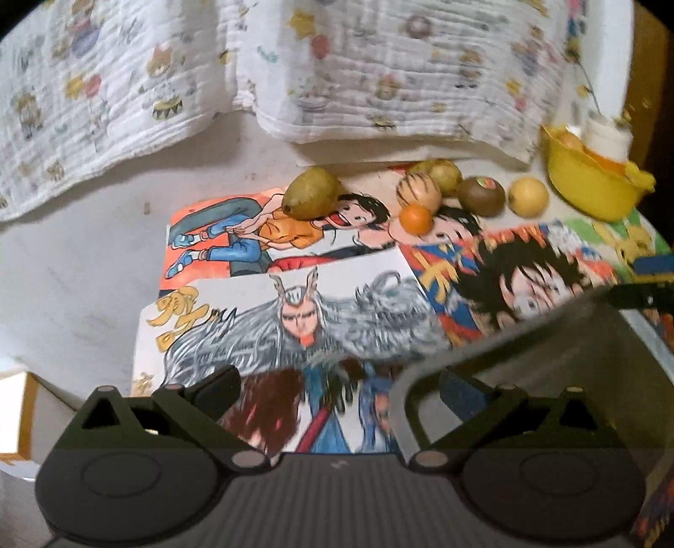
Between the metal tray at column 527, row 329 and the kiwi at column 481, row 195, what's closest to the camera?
metal tray
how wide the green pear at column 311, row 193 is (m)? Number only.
0.058
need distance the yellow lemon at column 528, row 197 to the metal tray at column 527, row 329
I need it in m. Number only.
0.207
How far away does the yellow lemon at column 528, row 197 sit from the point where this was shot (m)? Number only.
0.336
